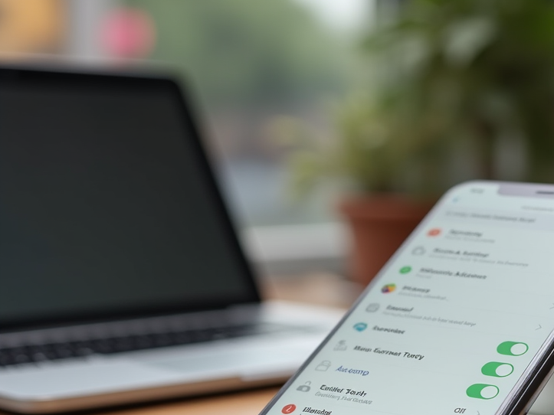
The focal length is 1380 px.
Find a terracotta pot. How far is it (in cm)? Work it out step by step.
Location: (378, 230)
Endpoints: (350, 274), (401, 197)
Size in pixels = sqrt((401 - 350)^2 + (274 - 197)^2) = 92 px
Real size: about 8.8 cm
Depth = focal length * real size / size in pixels = 1380 * 8.8 / 92 = 132.0 cm
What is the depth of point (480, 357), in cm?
65.1
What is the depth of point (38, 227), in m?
0.961
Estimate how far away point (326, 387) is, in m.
0.670
